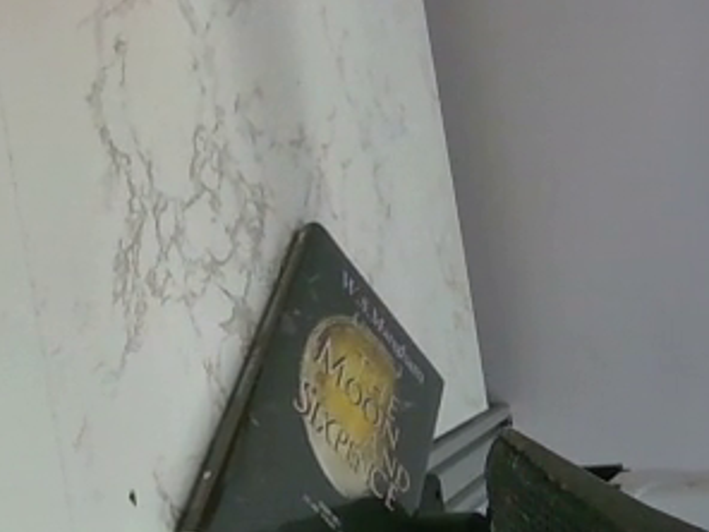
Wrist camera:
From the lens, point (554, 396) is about 84.2 cm away.
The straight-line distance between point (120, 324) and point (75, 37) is 12.9 cm.
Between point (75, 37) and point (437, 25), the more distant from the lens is point (437, 25).
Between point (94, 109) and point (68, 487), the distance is 16.8 cm.
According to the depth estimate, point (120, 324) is 40.7 cm from the camera.
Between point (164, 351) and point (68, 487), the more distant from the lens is point (164, 351).
